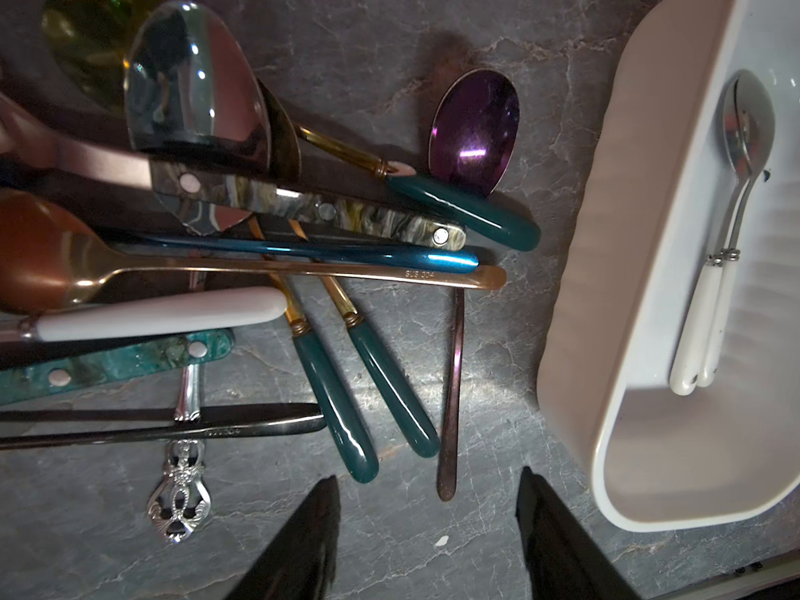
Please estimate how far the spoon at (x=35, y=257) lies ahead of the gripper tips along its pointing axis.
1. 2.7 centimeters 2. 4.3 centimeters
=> 2
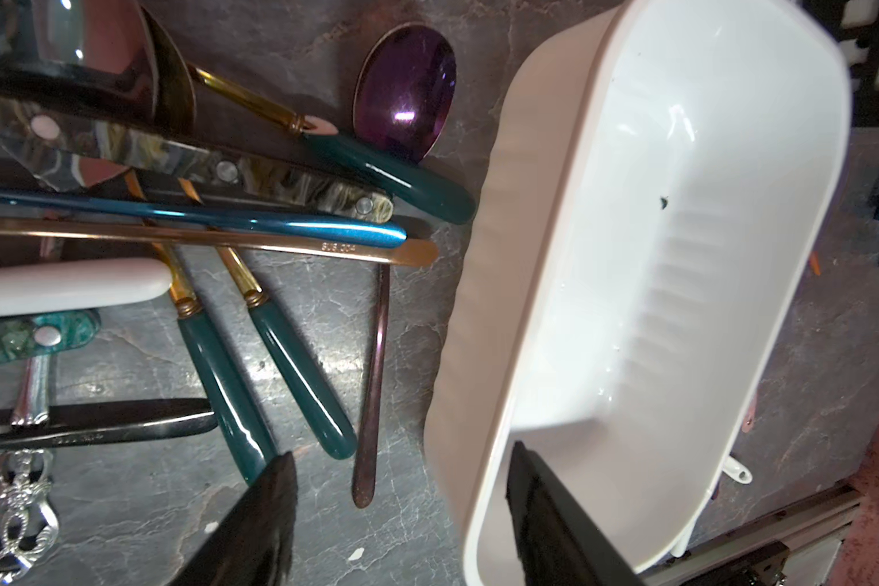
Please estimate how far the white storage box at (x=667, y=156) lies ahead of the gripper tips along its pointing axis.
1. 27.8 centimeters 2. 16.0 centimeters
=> 2
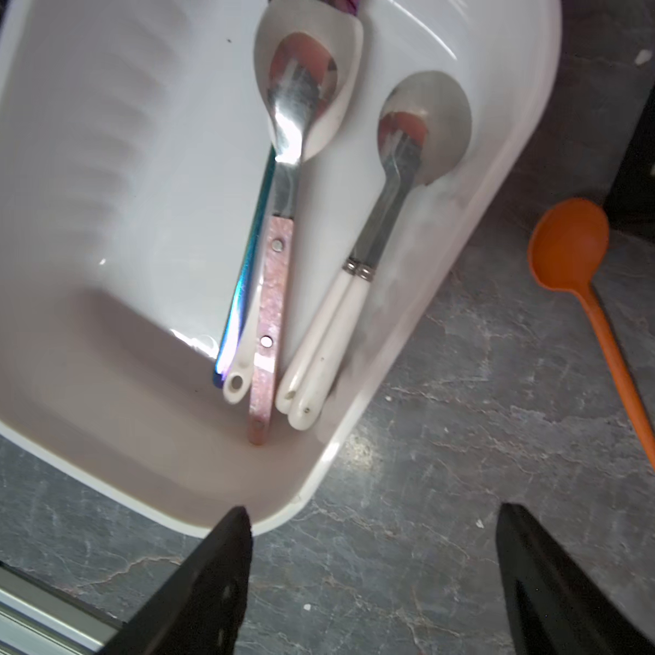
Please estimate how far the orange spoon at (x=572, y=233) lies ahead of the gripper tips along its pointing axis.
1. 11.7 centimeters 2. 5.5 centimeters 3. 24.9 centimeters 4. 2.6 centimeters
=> 1
